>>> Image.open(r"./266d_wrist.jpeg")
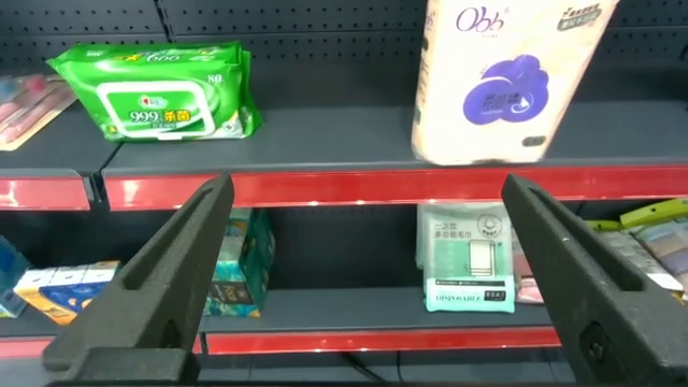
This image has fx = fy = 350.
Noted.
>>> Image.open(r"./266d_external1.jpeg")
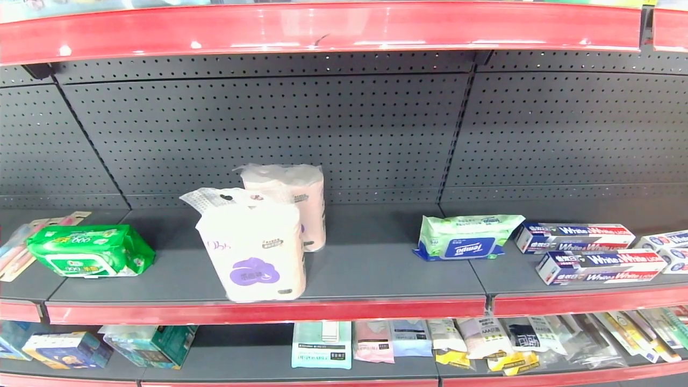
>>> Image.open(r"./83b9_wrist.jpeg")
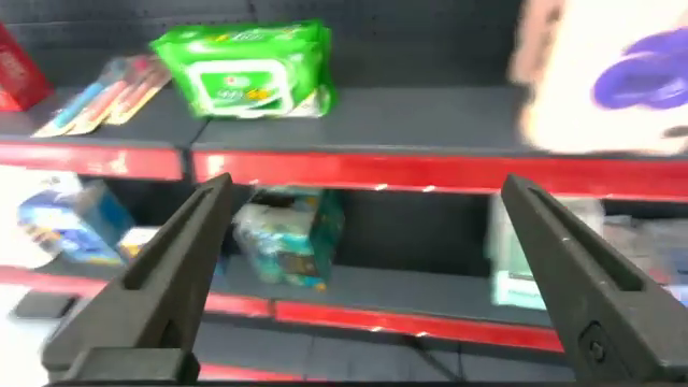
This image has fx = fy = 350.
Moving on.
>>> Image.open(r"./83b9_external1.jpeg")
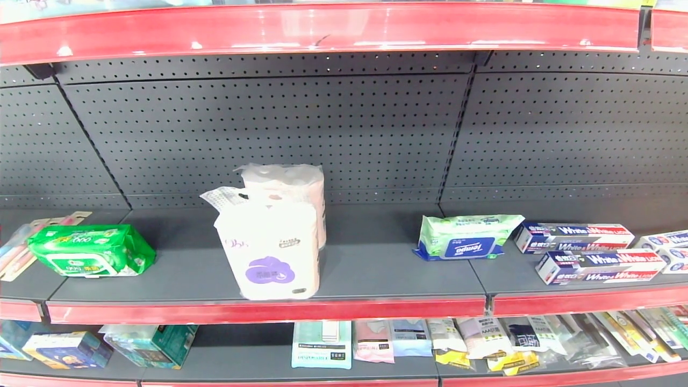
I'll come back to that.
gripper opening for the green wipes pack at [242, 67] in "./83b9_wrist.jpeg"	0.108 m
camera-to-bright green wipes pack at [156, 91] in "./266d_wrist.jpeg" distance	0.382 m
